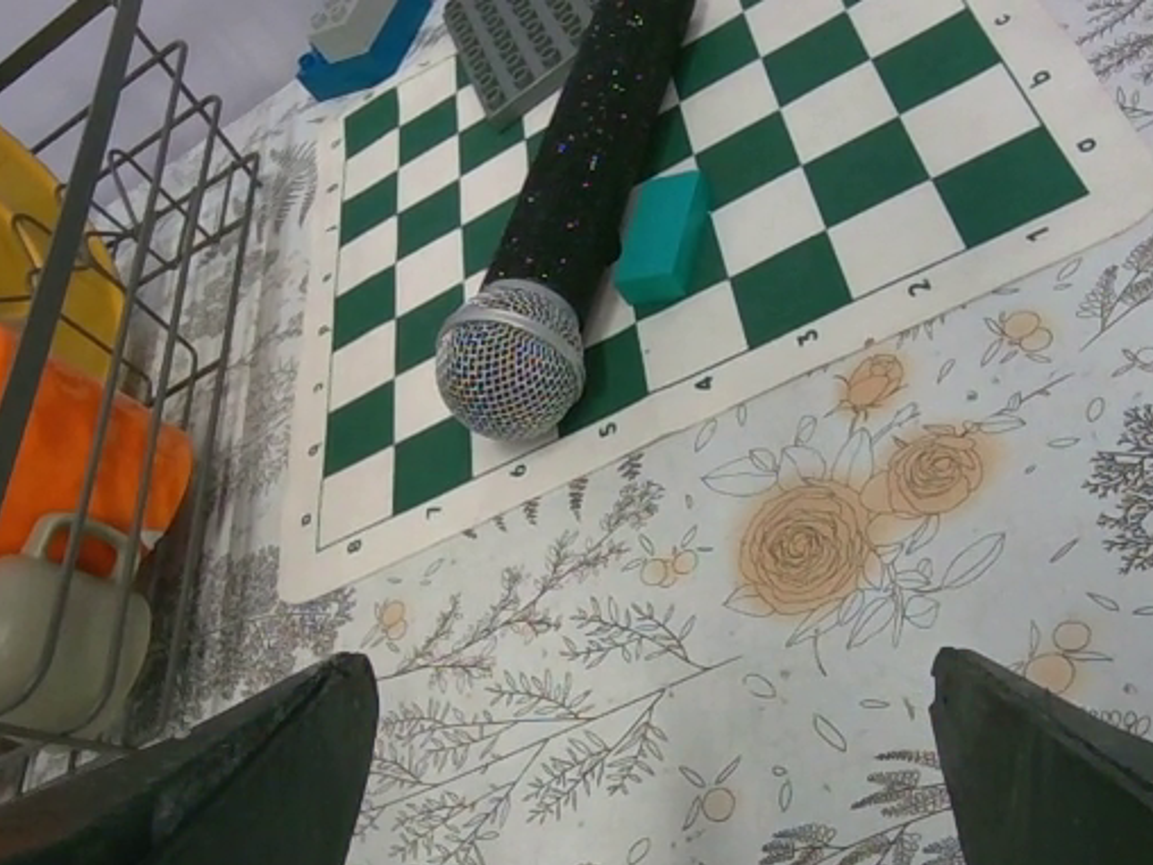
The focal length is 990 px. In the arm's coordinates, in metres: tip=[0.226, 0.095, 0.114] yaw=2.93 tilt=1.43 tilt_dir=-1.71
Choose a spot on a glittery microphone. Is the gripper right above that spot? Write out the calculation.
Glittery microphone: at (570, 228)
Spot straight below the gripper: (873, 845)
Error right in the picture ≈ -0.074 m
Error up in the picture ≈ 0.219 m
Picture right, in the arm's axes = (cos(yaw), sin(yaw)) = (cos(2.93), sin(2.93)) = (-0.978, 0.210)
Picture up, in the arm's axes = (-sin(yaw), cos(yaw)) = (-0.210, -0.978)
Move = error right × picture right + error up × picture up = -0.074 × (-0.978, 0.210) + 0.219 × (-0.210, -0.978) = (0.026, -0.230) m
Target = tip + move = (0.226, 0.095) + (0.026, -0.230) = (0.252, -0.135) m
Length of the move = √(0.026² + (-0.230)²) = 0.231 m
Lined up (within 0.02 m)? 0.231 ≥ 0.02, so no
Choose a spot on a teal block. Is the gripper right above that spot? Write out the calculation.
Teal block: at (666, 239)
Spot straight below the gripper: (873, 845)
Error right in the picture ≈ -0.046 m
Error up in the picture ≈ 0.217 m
Picture right, in the arm's axes = (cos(yaw), sin(yaw)) = (cos(2.93), sin(2.93)) = (-0.978, 0.210)
Picture up, in the arm's axes = (-sin(yaw), cos(yaw)) = (-0.210, -0.978)
Move = error right × picture right + error up × picture up = -0.046 × (-0.978, 0.210) + 0.217 × (-0.210, -0.978) = (-0.001, -0.222) m
Target = tip + move = (0.226, 0.095) + (-0.001, -0.222) = (0.225, -0.127) m
Length of the move = √((-0.001)² + (-0.222)²) = 0.222 m
Lined up (within 0.02 m)? 0.222 ≥ 0.02, so no
